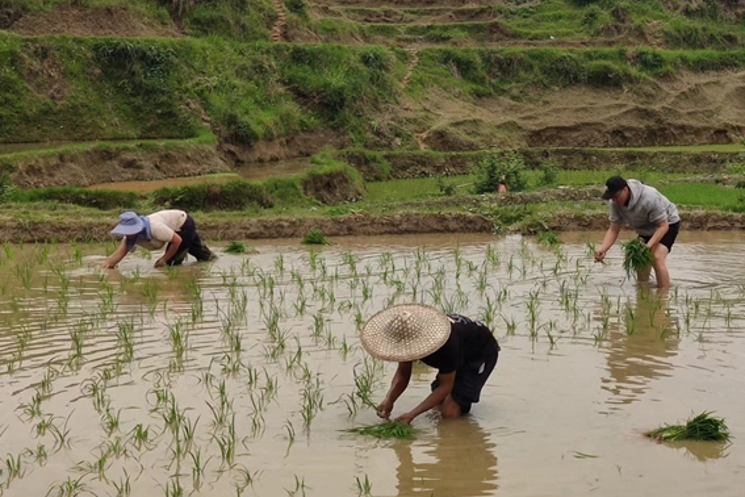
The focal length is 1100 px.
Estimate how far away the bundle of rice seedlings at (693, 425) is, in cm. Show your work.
Opposite edges: (644, 434), (729, 433)
Physical span ≈ 39.4 cm
Span in the image = sqrt((729 - 644)^2 + (434 - 433)^2) = 85 px
Depth = focal length * physical span / span in the image = 1100 * 39.4 / 85 = 509.9 cm
